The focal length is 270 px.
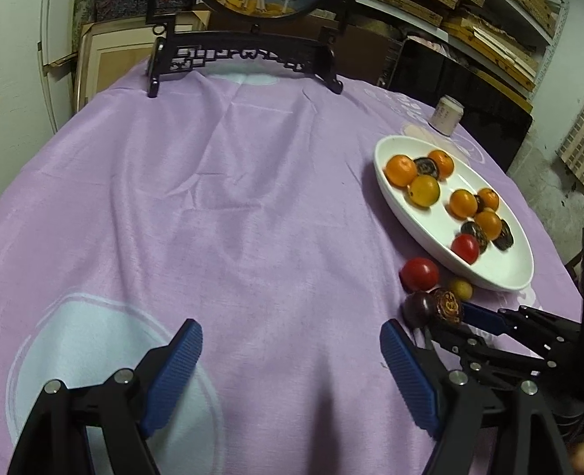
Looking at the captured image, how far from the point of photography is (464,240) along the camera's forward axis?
8.92 inches

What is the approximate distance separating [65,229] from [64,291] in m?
0.061

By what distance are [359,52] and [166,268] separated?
1264 millimetres

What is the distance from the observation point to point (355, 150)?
1.135ft

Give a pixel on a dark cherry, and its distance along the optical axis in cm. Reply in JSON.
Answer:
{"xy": [418, 308], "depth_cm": 17.8}

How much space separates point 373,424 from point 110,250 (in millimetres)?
214

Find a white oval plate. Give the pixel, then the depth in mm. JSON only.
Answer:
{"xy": [508, 278], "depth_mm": 244}

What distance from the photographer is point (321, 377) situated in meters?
0.148

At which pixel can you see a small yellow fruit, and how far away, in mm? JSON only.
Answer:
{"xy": [461, 288], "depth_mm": 206}

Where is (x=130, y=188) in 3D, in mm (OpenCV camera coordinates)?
(-143, -45, 210)

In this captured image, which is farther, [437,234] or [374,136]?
[374,136]

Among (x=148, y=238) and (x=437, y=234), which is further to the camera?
(x=437, y=234)

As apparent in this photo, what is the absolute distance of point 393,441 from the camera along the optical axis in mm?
125

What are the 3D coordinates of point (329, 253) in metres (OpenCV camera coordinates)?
(0.029, 0.012, 0.214)

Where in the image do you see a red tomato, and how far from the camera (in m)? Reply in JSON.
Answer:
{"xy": [420, 273], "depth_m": 0.201}

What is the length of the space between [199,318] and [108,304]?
0.205 feet

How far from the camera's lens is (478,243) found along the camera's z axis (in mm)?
244

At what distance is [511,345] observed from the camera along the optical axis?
0.643 feet

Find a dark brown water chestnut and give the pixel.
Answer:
(448, 307)

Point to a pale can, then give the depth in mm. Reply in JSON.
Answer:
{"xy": [446, 116], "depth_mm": 516}

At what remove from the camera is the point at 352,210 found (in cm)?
25.8

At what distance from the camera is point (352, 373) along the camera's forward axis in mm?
154
